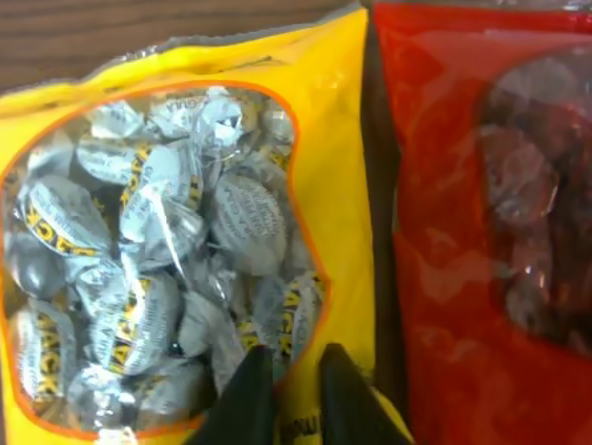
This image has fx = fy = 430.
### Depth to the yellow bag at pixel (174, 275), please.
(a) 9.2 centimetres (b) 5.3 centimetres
a

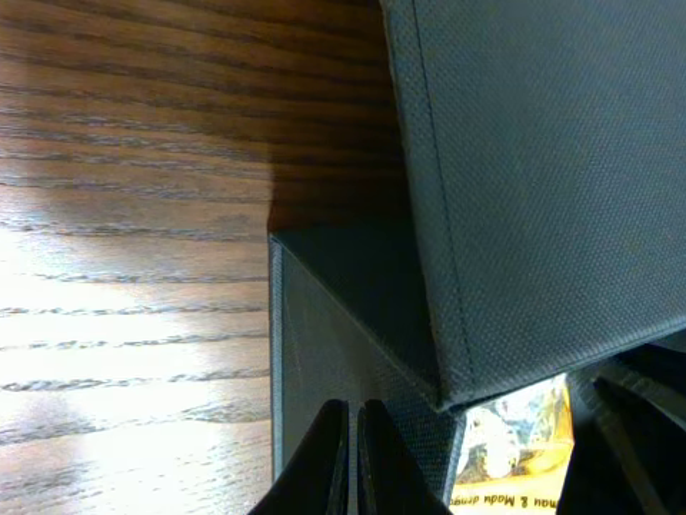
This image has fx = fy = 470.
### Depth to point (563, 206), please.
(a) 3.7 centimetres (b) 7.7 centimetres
b

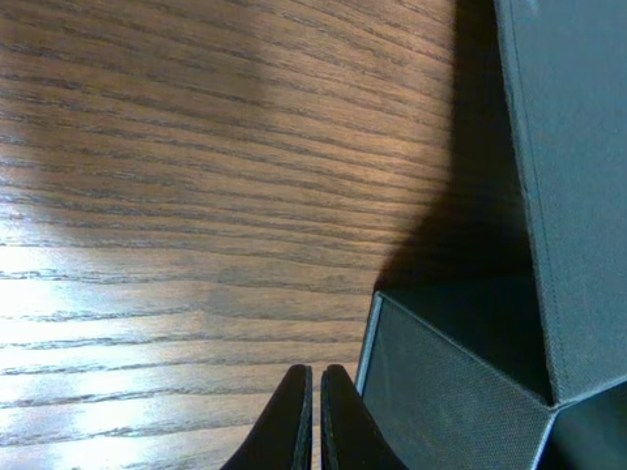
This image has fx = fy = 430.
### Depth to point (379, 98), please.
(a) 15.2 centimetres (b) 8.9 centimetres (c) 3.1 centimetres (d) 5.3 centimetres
a

